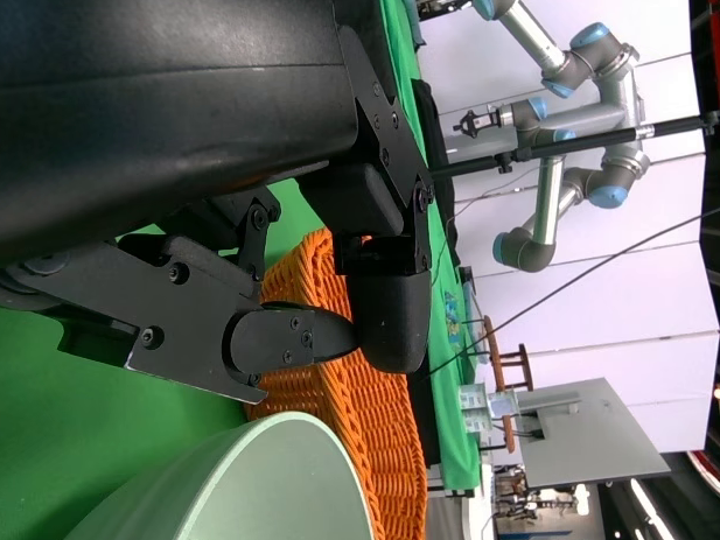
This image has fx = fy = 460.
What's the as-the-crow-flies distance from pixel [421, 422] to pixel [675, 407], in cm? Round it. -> I'd say 168 centimeters.
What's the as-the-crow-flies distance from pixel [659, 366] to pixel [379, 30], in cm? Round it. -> I'd say 191 centimeters.
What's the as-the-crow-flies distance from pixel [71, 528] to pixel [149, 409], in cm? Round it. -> I'd say 6 centimeters.
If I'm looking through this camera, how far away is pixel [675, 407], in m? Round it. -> It's roughly 2.00 meters from the lens.
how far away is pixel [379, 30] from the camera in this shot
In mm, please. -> Roughly 827 millimeters.
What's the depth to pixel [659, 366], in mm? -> About 1953 millimeters from the camera.
